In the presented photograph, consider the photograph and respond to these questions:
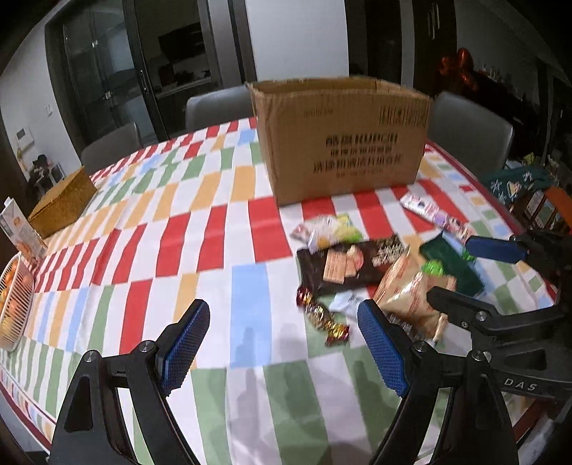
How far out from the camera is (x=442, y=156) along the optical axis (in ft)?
1.234

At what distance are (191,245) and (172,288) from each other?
6.5cm

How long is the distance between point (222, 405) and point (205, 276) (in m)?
0.141

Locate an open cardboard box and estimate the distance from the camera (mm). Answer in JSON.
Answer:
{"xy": [343, 136], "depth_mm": 228}

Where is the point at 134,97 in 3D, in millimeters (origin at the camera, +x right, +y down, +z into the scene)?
(-2055, -2017, 2018)

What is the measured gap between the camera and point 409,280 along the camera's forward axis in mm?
163

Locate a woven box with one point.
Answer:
(61, 204)

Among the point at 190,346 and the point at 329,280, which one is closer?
the point at 190,346

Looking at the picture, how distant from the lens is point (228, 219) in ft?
0.969

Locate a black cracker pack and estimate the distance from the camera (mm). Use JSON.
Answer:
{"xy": [343, 267], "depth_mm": 208}

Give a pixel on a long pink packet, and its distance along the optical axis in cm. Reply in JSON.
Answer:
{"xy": [433, 215], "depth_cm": 24.8}

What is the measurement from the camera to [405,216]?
0.265 m

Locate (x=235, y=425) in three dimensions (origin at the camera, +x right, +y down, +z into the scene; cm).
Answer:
(-3.9, 15.0, 13.2)

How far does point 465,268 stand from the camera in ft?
0.620

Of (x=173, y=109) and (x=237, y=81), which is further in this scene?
(x=173, y=109)

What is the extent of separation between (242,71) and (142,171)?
105.2 centimetres

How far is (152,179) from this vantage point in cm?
42.2

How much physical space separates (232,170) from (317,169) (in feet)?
0.629

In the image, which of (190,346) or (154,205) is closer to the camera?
(190,346)

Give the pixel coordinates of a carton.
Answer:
(21, 229)

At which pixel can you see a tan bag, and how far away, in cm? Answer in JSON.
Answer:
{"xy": [411, 297], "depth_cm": 15.8}

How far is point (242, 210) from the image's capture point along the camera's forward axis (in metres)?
0.304

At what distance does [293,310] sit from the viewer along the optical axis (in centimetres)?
20.1
